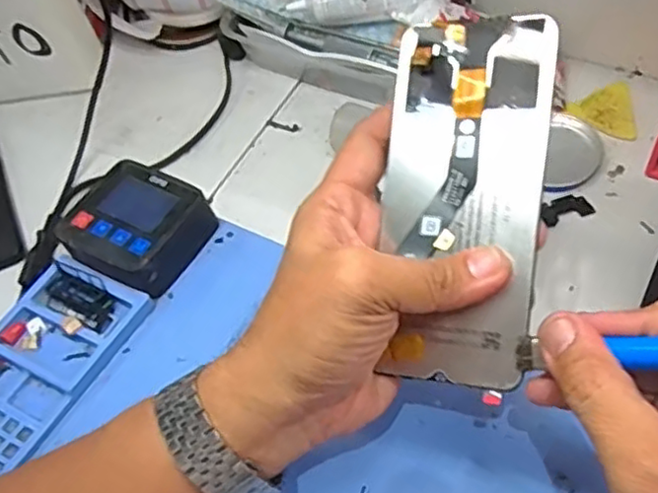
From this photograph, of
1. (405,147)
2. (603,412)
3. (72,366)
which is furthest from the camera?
(72,366)

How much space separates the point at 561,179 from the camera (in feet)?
1.414

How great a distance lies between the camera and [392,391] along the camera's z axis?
0.953 feet

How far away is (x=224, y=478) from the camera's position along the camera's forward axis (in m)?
0.270

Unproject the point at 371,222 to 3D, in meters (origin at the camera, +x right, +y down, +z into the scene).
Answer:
(0.020, -0.010, 0.299)

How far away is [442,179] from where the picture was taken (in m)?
0.289

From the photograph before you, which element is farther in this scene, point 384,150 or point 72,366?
point 72,366

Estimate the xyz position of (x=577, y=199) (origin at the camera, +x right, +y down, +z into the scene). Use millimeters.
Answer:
(164, -31, 422)

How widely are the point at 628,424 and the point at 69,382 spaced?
1.000 ft

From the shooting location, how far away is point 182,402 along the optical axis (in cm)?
27.5

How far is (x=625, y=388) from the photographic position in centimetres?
21.0

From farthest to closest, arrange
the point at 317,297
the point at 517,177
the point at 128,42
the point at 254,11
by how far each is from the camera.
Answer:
the point at 128,42 > the point at 254,11 > the point at 517,177 > the point at 317,297

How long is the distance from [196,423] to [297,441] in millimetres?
41

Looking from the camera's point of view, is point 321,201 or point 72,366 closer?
point 321,201

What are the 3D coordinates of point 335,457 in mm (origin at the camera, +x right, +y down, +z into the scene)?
(4, 110, 339)

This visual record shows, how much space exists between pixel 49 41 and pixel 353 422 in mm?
380

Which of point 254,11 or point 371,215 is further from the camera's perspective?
point 254,11

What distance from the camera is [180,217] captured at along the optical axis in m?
0.414

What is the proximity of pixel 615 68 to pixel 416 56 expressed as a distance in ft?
0.870

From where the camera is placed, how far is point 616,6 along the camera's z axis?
0.472 m

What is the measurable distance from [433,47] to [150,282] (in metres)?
0.214

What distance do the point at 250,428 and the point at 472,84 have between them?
0.570 feet

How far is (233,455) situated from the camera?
0.268 meters
